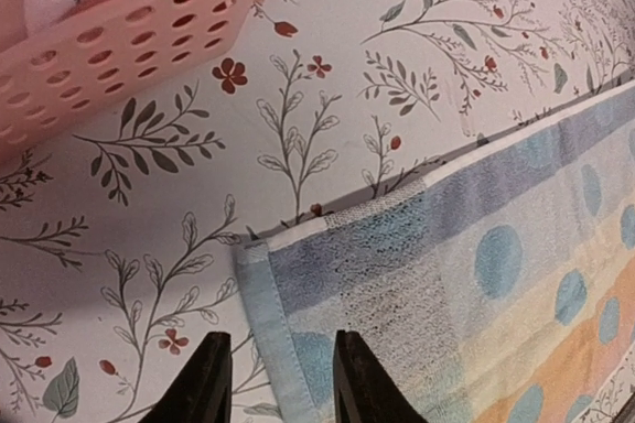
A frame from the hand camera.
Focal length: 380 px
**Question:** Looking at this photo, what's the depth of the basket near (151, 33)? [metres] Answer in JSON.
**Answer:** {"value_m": 0.112}

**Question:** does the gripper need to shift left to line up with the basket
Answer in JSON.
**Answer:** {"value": true}

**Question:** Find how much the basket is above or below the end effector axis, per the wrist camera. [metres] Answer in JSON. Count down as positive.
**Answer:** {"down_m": -0.075}

